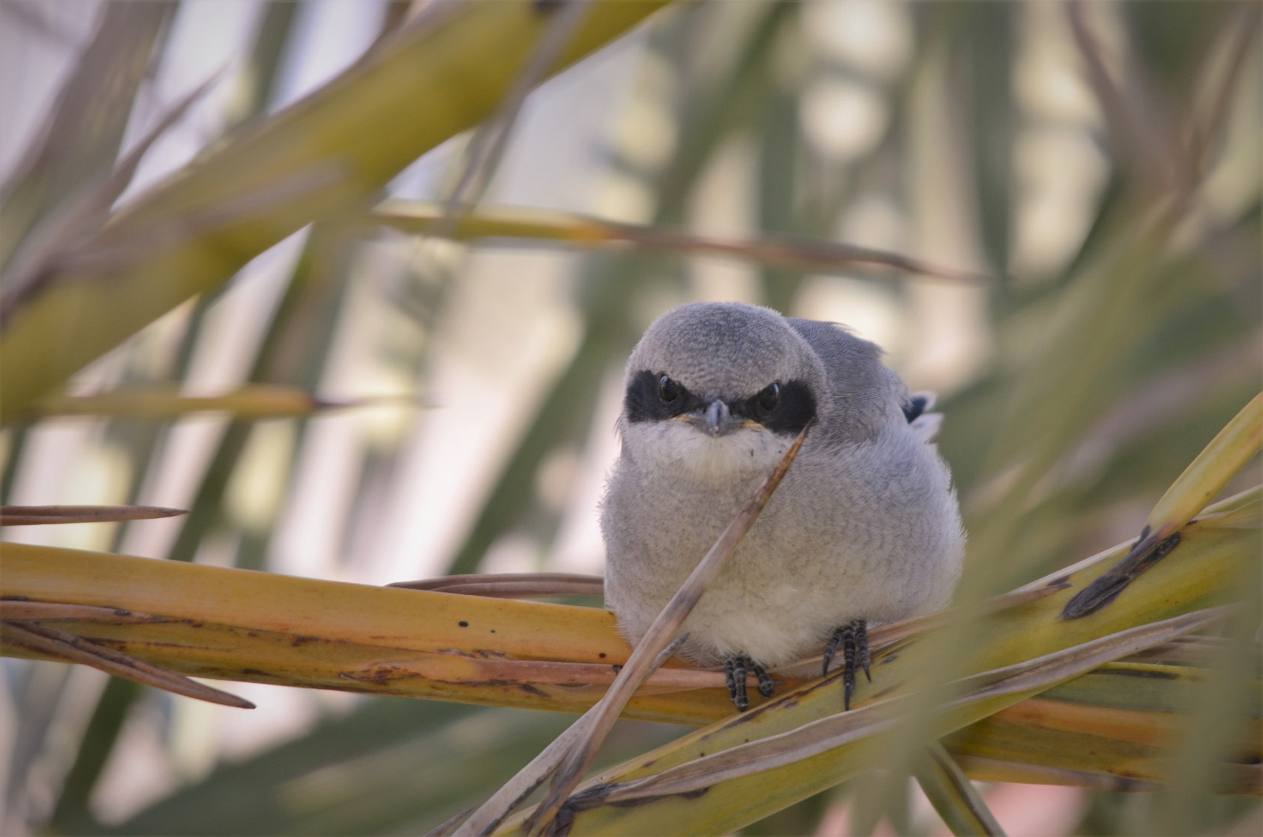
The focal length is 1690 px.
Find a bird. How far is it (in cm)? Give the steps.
Position in the image: (816, 514)
Edge pixels: (665, 313), (869, 681)
Size in pixels = √((869 - 665)² + (681 - 313)²) = 421 px
Real size ≈ 6.5 cm
Depth = focal length · real size / size in pixels = 1690 · 6.5 / 421 = 26.1 cm
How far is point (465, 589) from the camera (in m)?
0.20
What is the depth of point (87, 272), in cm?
17.3
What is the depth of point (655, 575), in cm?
25.7
